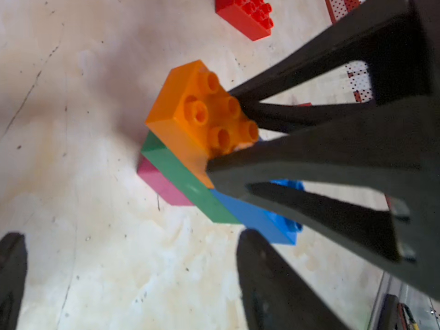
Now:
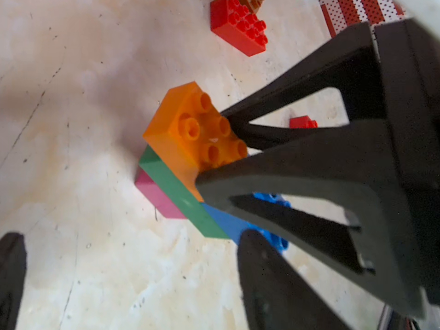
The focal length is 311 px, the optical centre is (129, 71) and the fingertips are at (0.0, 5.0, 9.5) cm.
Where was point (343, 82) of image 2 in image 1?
[371, 56]
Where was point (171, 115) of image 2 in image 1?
[176, 98]
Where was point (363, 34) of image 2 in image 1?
[395, 3]
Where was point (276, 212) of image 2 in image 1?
[301, 200]
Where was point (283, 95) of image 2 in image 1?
[302, 70]
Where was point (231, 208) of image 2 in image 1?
[247, 196]
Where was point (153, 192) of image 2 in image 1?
[156, 180]
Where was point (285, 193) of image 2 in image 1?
[316, 181]
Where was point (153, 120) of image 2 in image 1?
[156, 104]
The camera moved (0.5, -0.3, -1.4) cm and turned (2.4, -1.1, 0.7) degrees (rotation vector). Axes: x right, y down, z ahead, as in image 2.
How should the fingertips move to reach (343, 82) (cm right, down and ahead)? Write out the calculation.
In image 1: (371, 56)
Lens distortion: small
Without the rotation = (371, 56) rotated by (-2.4, 1.1, -0.7) degrees = (380, 66)
Parallax in x = 380 - 343 = 37 px
Pixels from centre = 380 - 129 = 251 px
Depth = (focal length × move right - pixels from centre × move ahead) / parallax = (311 × 0.5 - 251 × (-1.4)) / 37 = (155.5 - (-351.4)) / 37 = 506.9 / 37 = 13.7 cm
Right of the camera = (x - centre x) × depth / focal length = (343 - 129) × 13.7 / 311 = 9.4 cm
Down from the camera = (y - centre y) × depth / focal length = (82 - 71) × 13.7 / 311 = 0.5 cm
Offset = (right, down, depth) - fingertips = (9.4, 0.5, 13.7) - (0.0, 5.0, 9.5) = (9.4, -4.5, 4.2) cm
Between the fingers? no
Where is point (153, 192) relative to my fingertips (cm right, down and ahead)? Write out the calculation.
In image 1: (156, 180)
Lens distortion: small
Without the rotation = (156, 180) rotated by (-2.4, 1.1, -0.7) degrees = (164, 195)
Parallax in x = 164 - 153 = 11 px
Pixels from centre = 164 - 129 = 35 px
Depth = (focal length × move right - pixels from centre × move ahead) / parallax = (311 × 0.5 - 35 × (-1.4)) / 11 = (155.5 - (-49)) / 11 = 204.5 / 11 = 18.6 cm
Right of the camera ≈ 1.4 cm
Down from the camera ≈ 6.8 cm
Offset = (right, down, depth) - fingertips = (1.4, 6.8, 18.6) - (0.0, 5.0, 9.5) = (1.4, 1.8, 9.1) cm
Between the fingers? no
